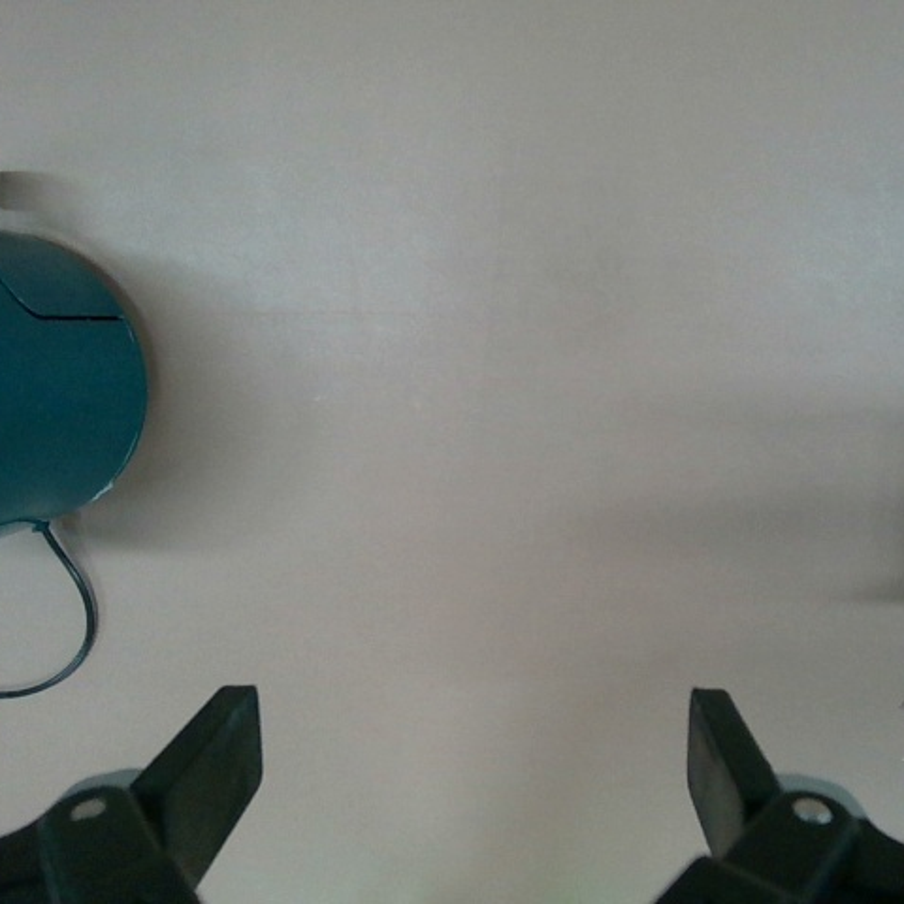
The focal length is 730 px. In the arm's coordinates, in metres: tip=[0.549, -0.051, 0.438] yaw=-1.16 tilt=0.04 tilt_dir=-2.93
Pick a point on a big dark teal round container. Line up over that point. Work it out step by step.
Big dark teal round container: pixel (27, 353)
Spot straight below the gripper: (512, 467)
Error right in the picture ≈ -0.302 m
Error up in the picture ≈ 0.098 m
Picture right, in the arm's axes = (cos(yaw), sin(yaw)) = (cos(-1.16), sin(-1.16)) = (0.399, -0.917)
Picture up, in the arm's axes = (-sin(yaw), cos(yaw)) = (0.917, 0.399)
Move = error right · picture right + error up · picture up = -0.302 · (0.399, -0.917) + 0.098 · (0.917, 0.399) = (-0.031, 0.316) m
Target = tip + move = (0.549, -0.051) + (-0.031, 0.316) = (0.518, 0.265) m
Length of the move = √((-0.031)² + 0.316²) = 0.318 m
Lined up already (within 0.02 m)? 0.318 ≥ 0.02, so no
